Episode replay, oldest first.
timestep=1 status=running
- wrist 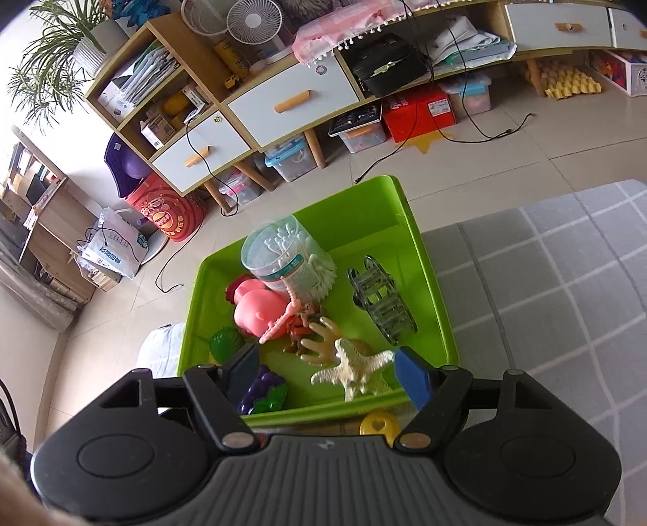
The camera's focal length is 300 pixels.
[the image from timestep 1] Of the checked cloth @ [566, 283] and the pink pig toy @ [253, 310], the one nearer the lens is the checked cloth.
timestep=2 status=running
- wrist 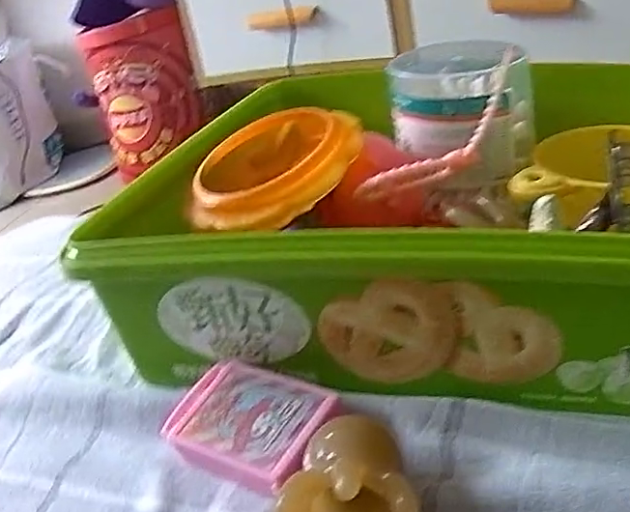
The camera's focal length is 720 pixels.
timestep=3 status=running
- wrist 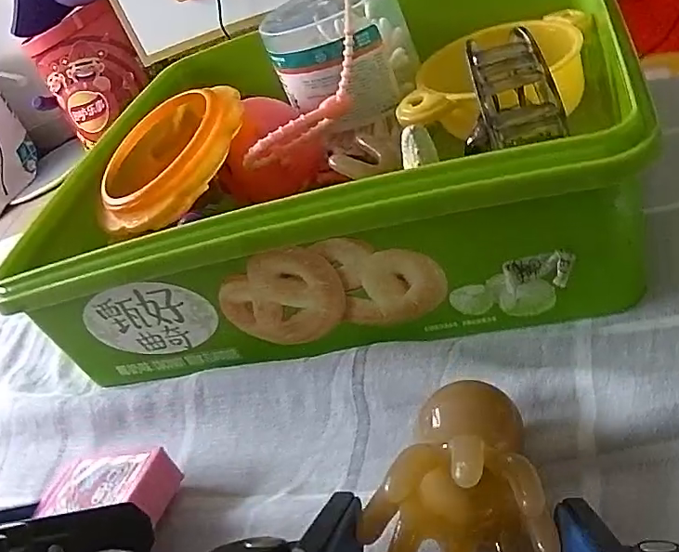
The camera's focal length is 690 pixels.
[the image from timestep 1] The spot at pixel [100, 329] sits 141.6 cm from the camera.
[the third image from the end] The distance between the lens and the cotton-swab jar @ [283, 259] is 26.1 cm.
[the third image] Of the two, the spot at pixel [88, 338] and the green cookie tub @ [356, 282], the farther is the spot at pixel [88, 338].
